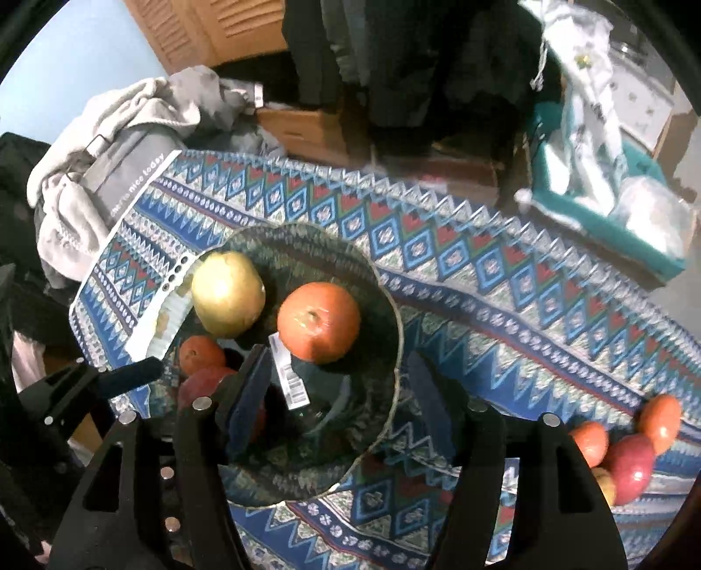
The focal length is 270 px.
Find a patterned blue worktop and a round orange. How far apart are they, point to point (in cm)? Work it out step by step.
Patterned blue worktop: pixel (504, 280), depth ≈ 19.8 cm
Round orange: pixel (319, 322), depth ≈ 18.6 cm
Offset across the image ≈ 15.5 cm
Depth offset = 19.8 − 18.6 = 1.2 cm
Straight-line distance = √(offset across the image² + depth offset²) = √(15.5² + 1.2²) = 15.5 cm
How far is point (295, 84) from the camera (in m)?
0.693
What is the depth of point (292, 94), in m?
0.715
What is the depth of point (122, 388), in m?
0.129
